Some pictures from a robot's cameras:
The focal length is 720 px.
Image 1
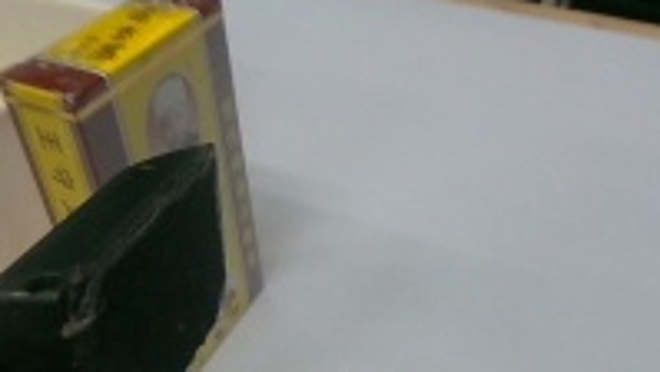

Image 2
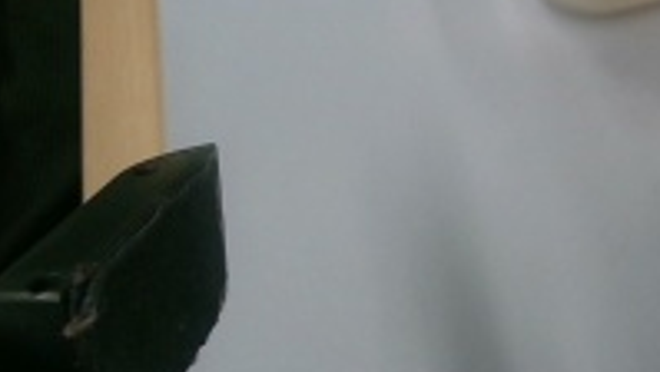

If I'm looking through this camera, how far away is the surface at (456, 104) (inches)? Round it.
9

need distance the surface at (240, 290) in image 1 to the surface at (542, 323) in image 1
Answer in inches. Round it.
4

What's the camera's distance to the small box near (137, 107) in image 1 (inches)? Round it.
7

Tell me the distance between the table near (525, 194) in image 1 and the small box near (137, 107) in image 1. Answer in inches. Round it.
7

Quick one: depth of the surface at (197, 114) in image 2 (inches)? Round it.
9

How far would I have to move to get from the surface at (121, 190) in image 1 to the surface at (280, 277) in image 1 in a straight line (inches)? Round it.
8

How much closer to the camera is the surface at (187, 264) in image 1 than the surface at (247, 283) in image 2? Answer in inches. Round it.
5

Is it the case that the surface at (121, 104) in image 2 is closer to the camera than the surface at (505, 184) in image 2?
no

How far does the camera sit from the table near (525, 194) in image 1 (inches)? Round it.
12

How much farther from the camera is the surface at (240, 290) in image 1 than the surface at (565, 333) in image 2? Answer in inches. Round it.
3

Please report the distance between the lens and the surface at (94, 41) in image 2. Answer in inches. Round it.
11

